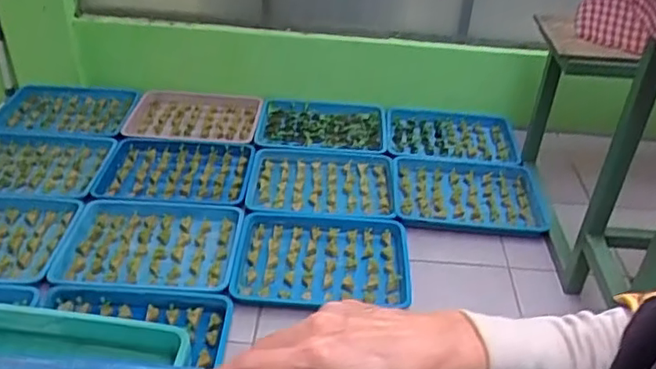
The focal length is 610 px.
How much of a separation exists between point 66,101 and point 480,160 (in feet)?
4.469

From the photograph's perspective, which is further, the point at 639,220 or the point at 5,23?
the point at 5,23

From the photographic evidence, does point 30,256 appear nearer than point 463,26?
Yes

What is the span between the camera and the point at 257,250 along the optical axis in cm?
147.4

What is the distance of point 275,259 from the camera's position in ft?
4.775

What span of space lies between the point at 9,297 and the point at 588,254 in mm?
1280

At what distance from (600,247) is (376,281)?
1.641ft

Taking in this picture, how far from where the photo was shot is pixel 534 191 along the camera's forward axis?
171.3cm

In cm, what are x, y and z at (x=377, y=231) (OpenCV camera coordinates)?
(12.6, 11.8, 153.8)

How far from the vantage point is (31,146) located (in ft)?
5.971

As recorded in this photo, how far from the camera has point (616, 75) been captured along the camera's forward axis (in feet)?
4.903

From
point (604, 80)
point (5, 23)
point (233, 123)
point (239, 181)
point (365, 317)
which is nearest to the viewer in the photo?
point (365, 317)

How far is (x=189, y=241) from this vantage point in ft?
4.941

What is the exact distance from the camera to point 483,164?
71.56 inches

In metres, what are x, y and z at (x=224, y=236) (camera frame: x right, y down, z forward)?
(-0.260, 0.131, 1.526)

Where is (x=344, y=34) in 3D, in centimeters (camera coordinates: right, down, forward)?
(5.4, -48.2, 194.6)

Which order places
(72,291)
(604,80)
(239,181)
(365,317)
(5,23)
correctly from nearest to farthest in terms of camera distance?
(365,317)
(72,291)
(604,80)
(239,181)
(5,23)

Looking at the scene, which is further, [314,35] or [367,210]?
[314,35]

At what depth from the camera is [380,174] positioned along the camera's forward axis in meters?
1.748

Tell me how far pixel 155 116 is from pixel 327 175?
636 mm

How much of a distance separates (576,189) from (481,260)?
41.1 cm

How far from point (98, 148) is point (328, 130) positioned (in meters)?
0.702

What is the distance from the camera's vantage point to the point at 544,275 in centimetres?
145.8
